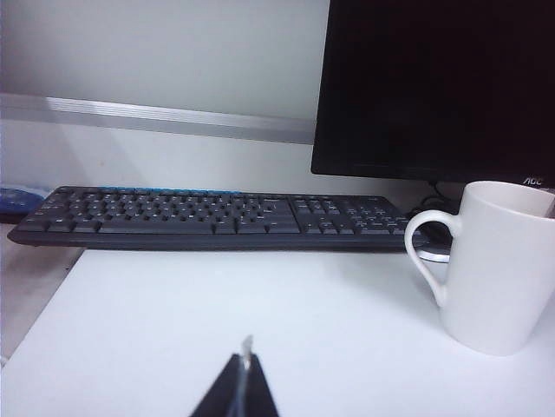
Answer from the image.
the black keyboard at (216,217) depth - 44.0 cm
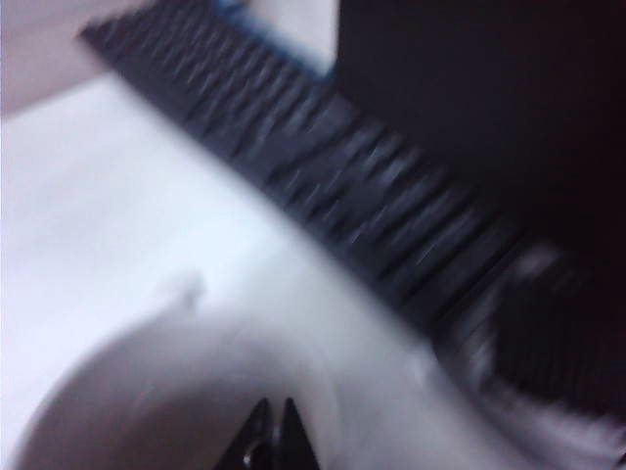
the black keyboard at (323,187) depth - 30.1 cm
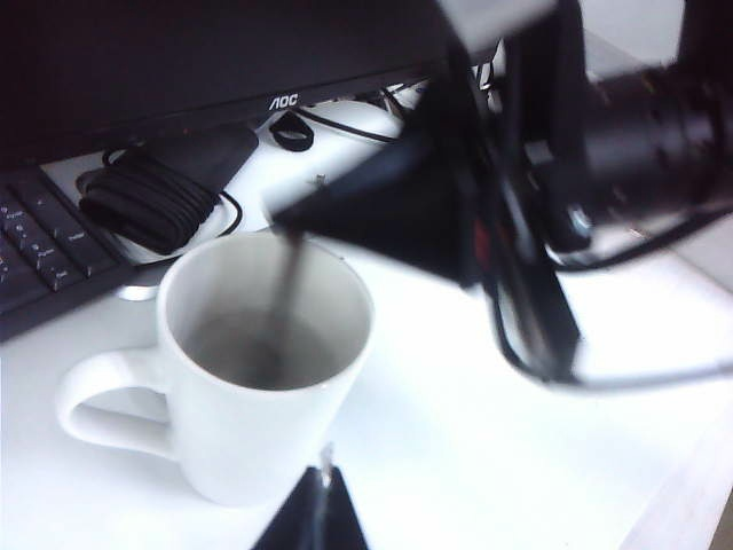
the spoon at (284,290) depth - 23.8 cm
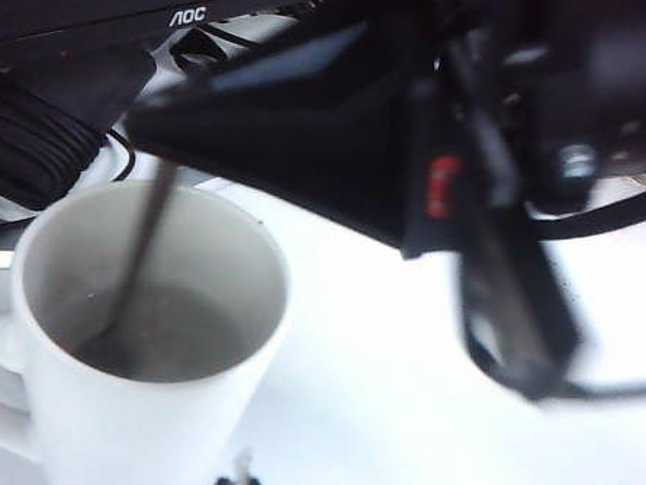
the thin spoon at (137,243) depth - 22.6 cm
